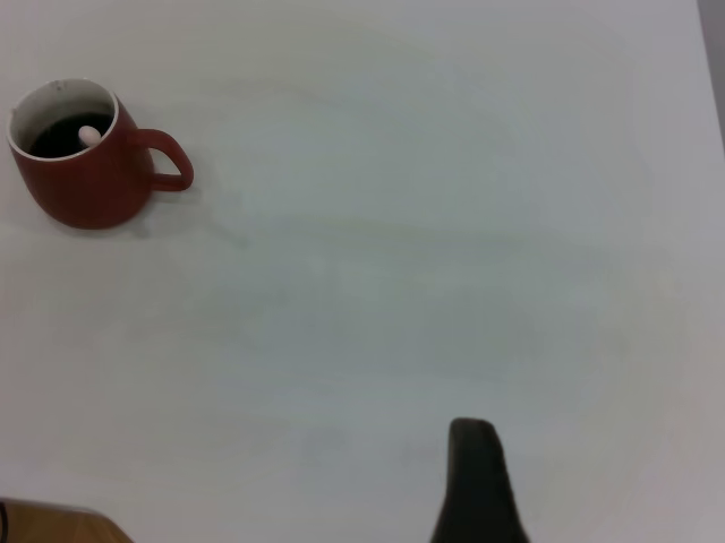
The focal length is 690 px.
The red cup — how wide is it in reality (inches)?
I'd put it at 4 inches.

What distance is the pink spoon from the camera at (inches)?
Looks like 21 inches.

